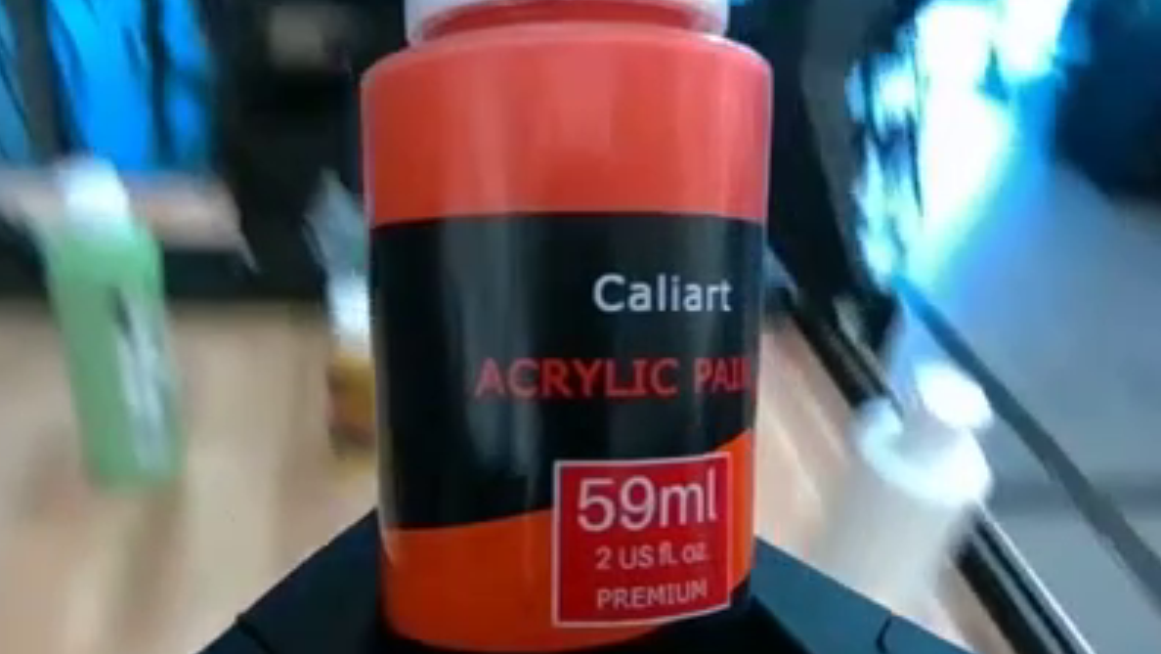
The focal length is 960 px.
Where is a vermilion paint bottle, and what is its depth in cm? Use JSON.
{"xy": [570, 104], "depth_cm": 6.8}
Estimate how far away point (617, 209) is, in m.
0.07
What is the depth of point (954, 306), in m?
2.41
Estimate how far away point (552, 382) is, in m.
0.07
